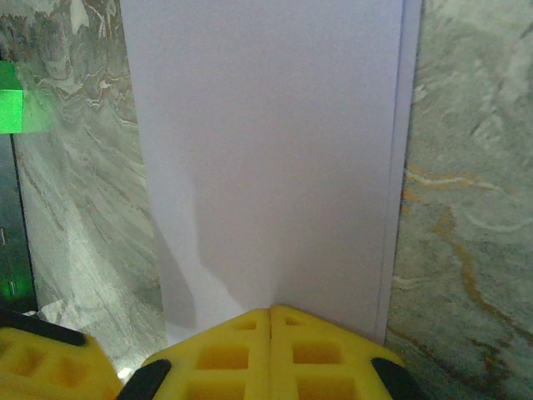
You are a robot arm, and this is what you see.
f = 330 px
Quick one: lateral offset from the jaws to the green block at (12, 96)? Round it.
Probably 19 cm left.
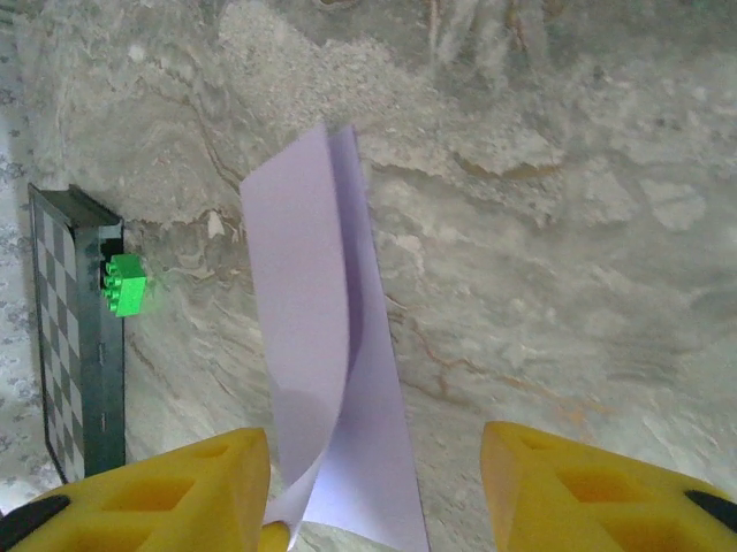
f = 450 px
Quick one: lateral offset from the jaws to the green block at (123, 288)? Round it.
Probably 21 cm left.
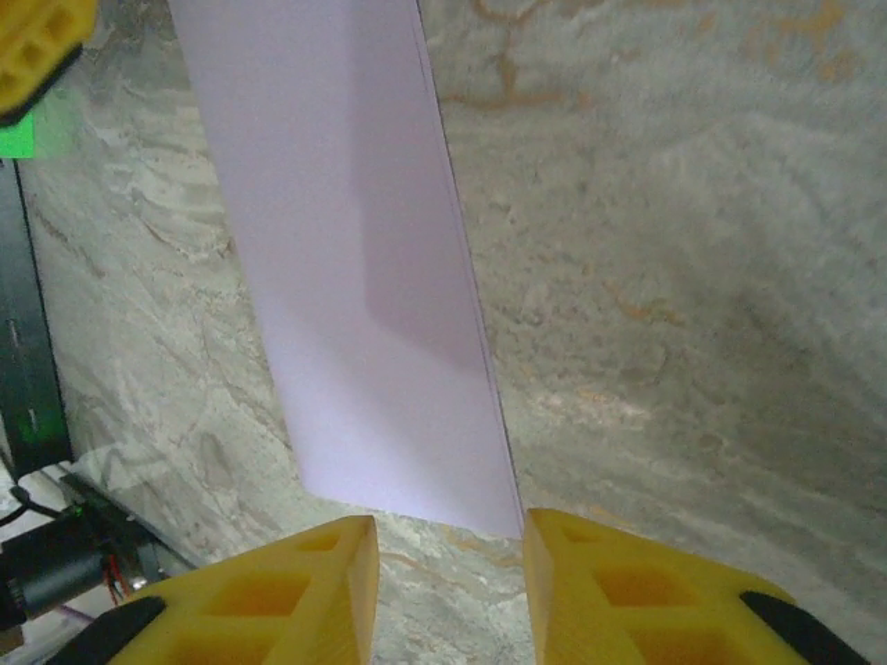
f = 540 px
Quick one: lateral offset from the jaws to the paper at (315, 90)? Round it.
Probably 4 cm left.
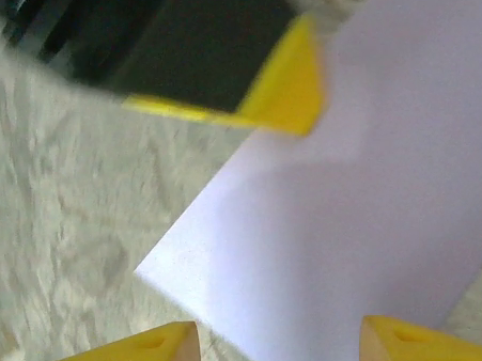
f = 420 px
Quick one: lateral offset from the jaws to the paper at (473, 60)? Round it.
Probably 8 cm right.
